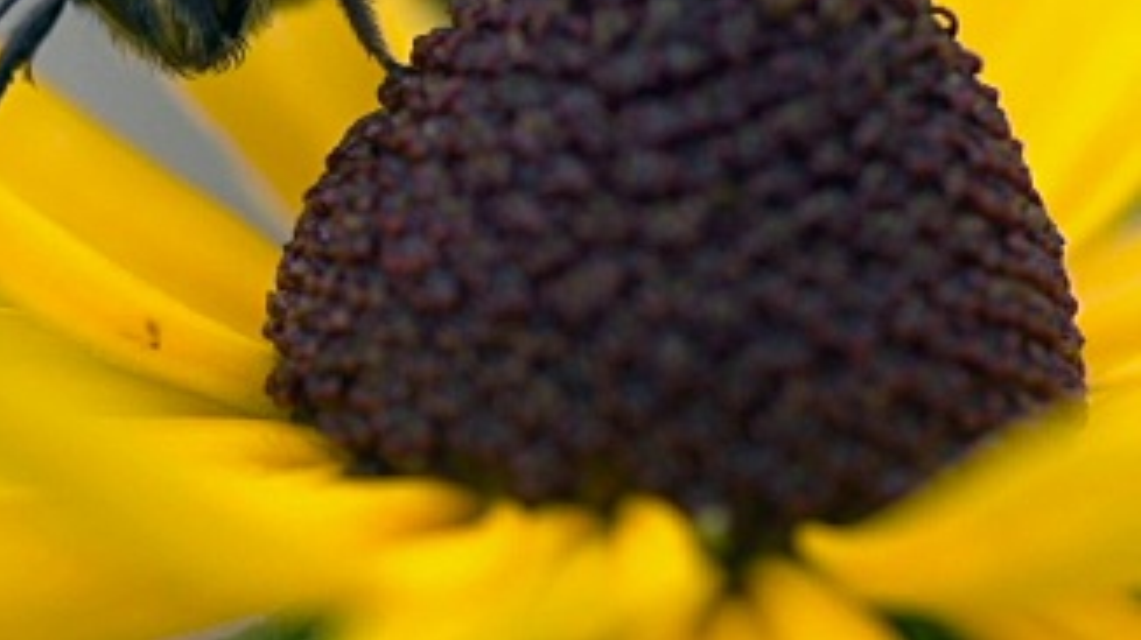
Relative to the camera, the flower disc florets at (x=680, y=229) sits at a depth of 110 mm.
